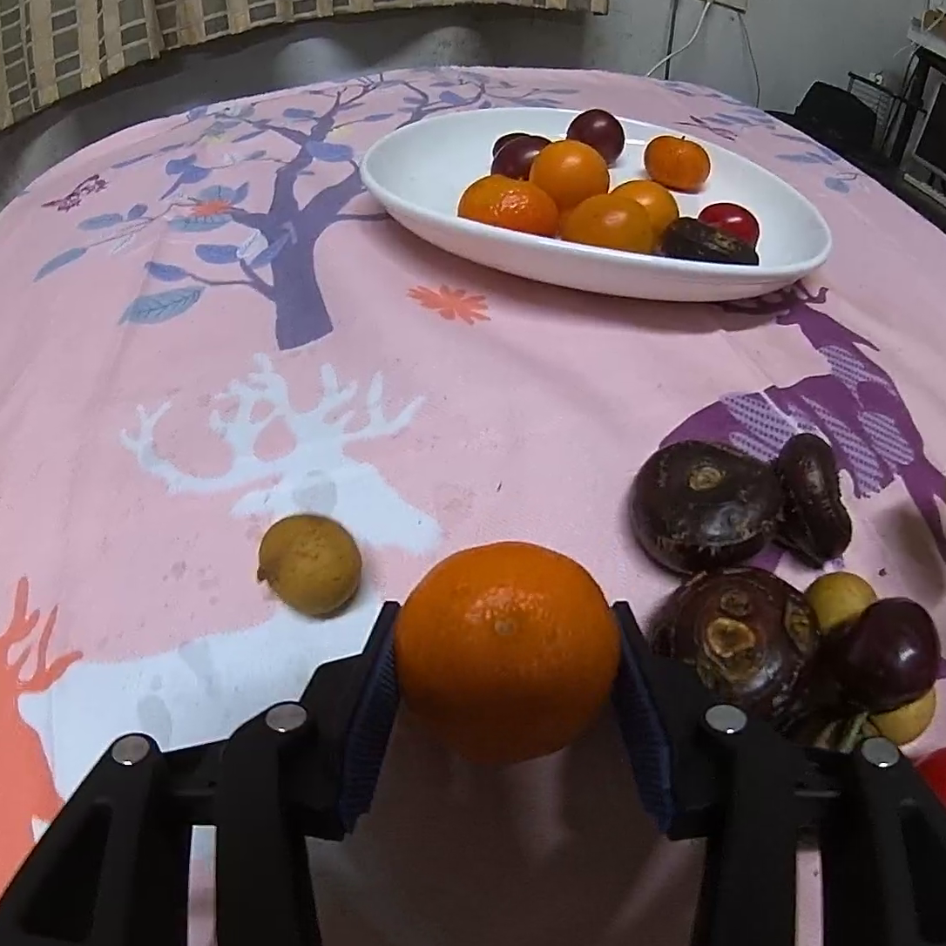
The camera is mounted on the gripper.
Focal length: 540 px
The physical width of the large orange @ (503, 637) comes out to 4 centimetres.
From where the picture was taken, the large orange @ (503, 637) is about 9 centimetres away.
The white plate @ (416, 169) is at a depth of 26 centimetres.
